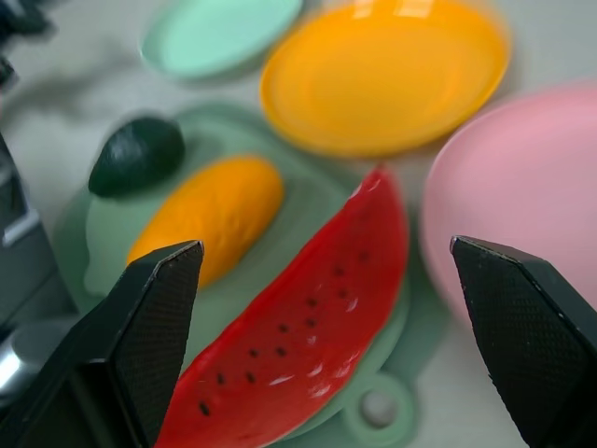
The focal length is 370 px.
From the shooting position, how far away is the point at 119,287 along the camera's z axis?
7.0 centimetres

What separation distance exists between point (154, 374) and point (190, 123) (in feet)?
1.025

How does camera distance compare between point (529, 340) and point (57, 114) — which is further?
point (57, 114)

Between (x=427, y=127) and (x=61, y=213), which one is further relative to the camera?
(x=61, y=213)

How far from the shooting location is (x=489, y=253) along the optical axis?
0.274ft

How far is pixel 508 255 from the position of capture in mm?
79

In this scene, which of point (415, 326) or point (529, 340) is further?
point (415, 326)

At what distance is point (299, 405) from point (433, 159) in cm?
18.0

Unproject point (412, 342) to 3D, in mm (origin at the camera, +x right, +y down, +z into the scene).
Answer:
(66, 66, 203)

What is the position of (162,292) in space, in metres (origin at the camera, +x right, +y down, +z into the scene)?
(-0.026, 0.014, 0.074)

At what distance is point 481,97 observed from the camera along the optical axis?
0.258 meters

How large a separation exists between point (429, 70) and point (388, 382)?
0.243 m

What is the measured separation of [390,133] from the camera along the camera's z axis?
274 millimetres

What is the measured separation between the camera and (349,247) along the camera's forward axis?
0.580 feet

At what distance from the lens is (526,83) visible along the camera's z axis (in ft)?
0.876

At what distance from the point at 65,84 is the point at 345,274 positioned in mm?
455

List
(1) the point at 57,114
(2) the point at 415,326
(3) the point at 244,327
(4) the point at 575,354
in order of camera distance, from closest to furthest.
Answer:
(4) the point at 575,354
(3) the point at 244,327
(2) the point at 415,326
(1) the point at 57,114

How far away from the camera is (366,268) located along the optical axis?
0.594 ft

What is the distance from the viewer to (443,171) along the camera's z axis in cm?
22.6

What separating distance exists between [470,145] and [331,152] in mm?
94

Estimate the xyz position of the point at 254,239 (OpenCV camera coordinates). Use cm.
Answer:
(-2.5, 1.1, 23.8)

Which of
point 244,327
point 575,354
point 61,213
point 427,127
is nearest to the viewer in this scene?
point 575,354

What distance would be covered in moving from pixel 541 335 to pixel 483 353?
2.1 cm
